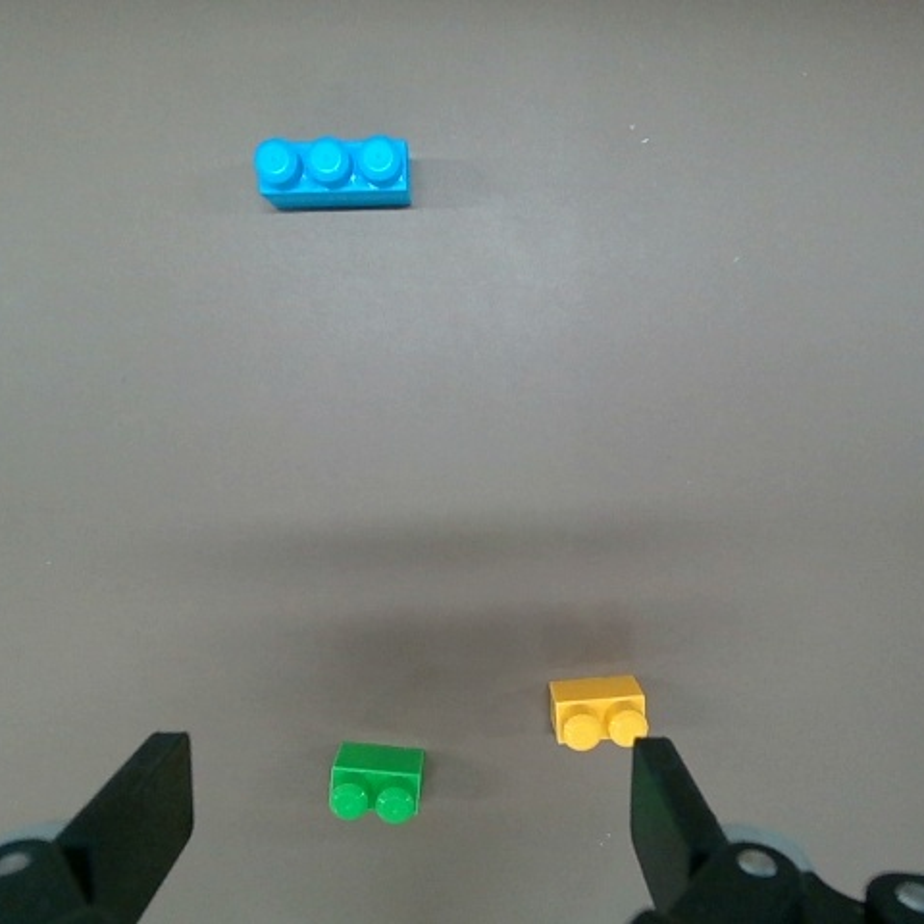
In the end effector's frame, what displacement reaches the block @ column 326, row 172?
left 3.0 inches, up 8.7 inches and forward 12.6 inches
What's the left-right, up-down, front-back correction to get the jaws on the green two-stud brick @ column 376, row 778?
left 2.0 inches, down 7.2 inches and forward 13.3 inches
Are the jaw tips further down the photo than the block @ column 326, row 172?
yes
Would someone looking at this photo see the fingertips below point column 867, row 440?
yes
